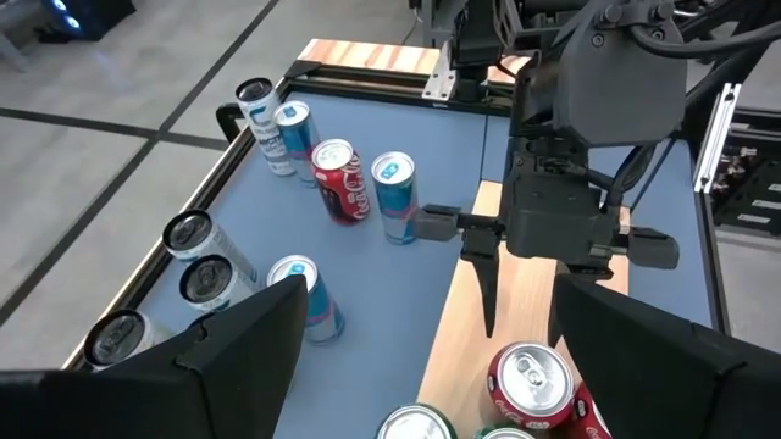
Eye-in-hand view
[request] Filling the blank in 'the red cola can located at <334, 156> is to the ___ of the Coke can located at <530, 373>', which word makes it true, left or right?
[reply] left
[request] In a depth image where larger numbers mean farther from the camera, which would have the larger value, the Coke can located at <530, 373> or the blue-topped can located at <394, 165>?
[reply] the blue-topped can
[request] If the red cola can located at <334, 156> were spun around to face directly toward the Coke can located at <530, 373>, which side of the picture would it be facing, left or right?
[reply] right
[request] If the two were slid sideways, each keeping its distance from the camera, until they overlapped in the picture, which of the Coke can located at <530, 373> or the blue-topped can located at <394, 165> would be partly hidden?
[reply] the blue-topped can
